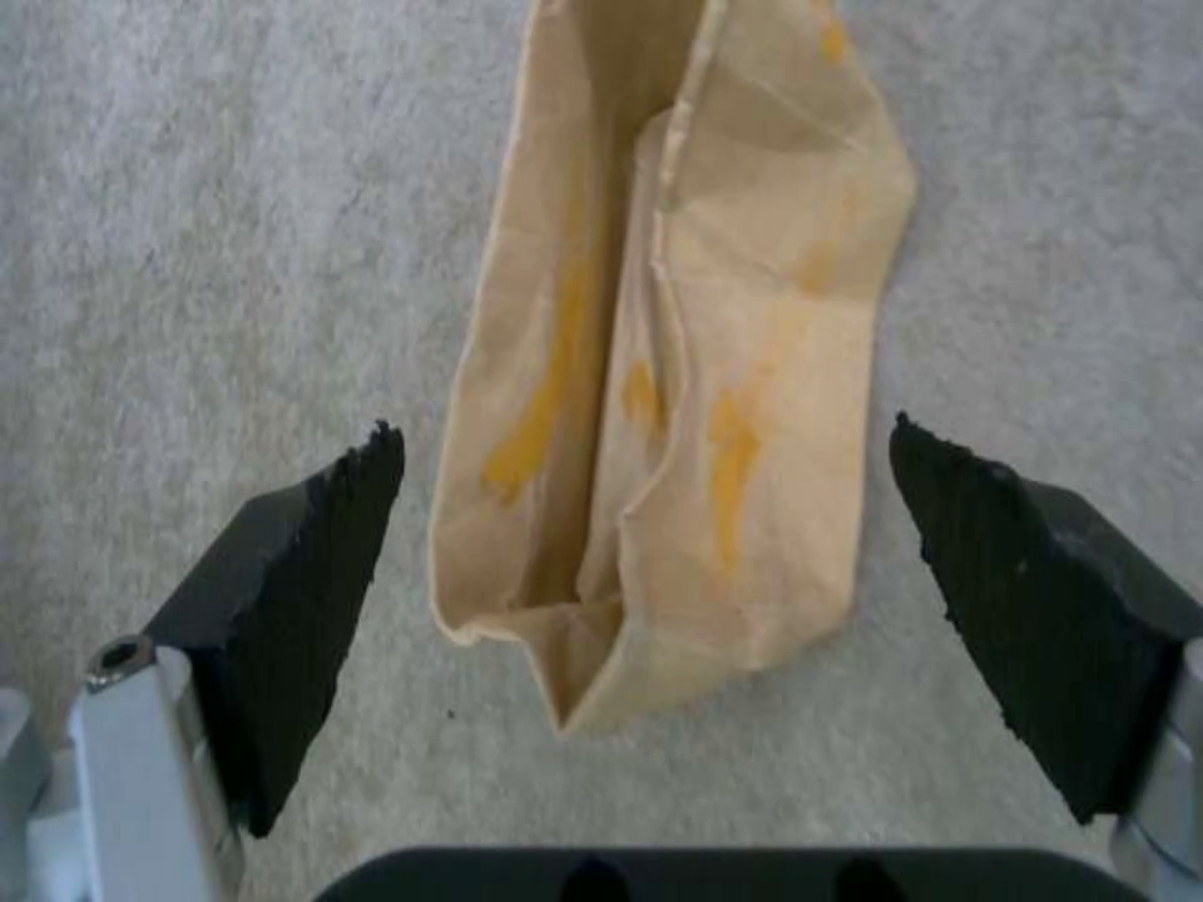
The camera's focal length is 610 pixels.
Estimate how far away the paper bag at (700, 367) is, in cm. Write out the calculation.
Actual size ≈ 12.3 cm
Edges: (470, 332), (869, 393)
Size in the image = √((869 − 470)² + (393 − 332)²) = 404 px
Distance = focal length × actual size / size in the image = 610 × 12.3 / 404 = 18.6 cm
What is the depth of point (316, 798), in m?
0.269
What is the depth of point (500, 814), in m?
0.239
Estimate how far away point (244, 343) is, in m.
0.289
